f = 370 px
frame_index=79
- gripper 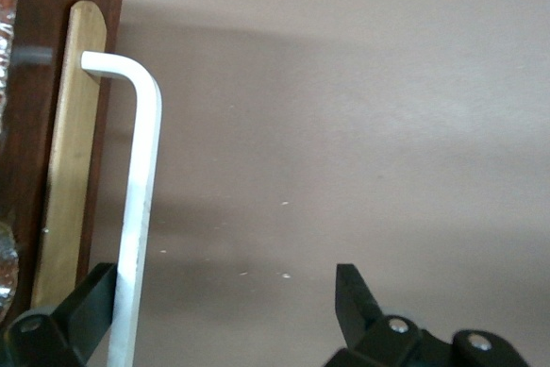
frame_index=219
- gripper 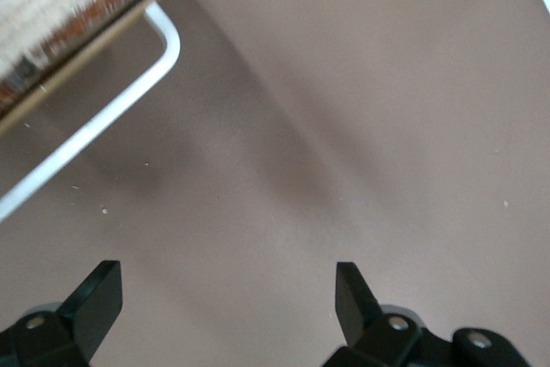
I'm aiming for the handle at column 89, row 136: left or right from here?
left
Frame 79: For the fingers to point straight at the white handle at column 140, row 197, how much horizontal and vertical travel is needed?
left by 3.2 cm; up by 4.4 cm
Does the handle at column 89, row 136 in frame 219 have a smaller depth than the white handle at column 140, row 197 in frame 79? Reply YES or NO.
NO
